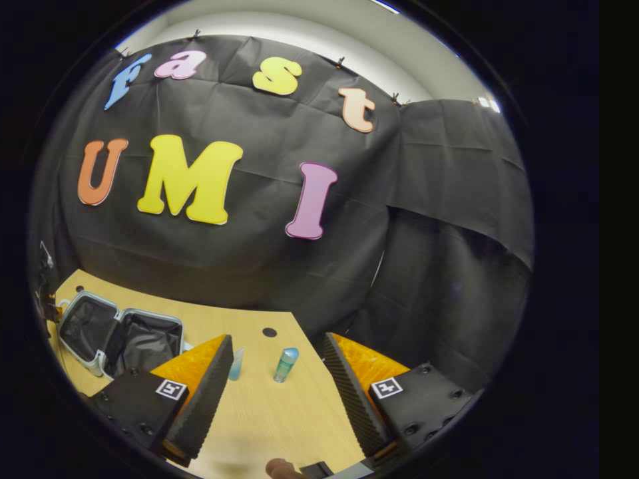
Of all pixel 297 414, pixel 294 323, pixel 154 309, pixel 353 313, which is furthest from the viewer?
pixel 353 313

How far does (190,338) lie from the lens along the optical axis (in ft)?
1.786

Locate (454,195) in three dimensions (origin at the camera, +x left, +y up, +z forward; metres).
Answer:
(-0.572, 0.216, 0.775)

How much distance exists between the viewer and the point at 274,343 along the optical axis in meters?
0.670

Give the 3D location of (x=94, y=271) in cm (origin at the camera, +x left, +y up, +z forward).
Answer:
(89.9, -12.2, 51.5)

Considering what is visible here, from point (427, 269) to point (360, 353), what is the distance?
0.883 m

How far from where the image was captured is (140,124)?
48.1 cm

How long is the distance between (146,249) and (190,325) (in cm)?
35.8

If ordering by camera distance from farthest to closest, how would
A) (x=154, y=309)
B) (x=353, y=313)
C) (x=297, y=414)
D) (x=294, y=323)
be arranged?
(x=353, y=313), (x=294, y=323), (x=154, y=309), (x=297, y=414)

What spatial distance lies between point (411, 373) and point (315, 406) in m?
0.575

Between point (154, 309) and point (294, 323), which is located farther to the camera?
point (294, 323)

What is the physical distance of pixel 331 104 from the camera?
0.771 m

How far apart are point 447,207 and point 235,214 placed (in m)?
0.836

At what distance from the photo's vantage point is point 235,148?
2.162ft

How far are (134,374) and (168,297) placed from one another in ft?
2.728

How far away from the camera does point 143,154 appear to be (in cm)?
52.3

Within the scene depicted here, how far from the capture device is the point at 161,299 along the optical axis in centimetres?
66.3

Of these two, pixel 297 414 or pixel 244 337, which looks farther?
pixel 244 337

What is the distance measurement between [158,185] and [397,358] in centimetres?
127.9

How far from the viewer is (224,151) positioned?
0.646 metres

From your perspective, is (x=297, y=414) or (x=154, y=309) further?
(x=154, y=309)

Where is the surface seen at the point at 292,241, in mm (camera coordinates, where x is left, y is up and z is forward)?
(102, -5, 837)

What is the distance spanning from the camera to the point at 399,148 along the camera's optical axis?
1.003m
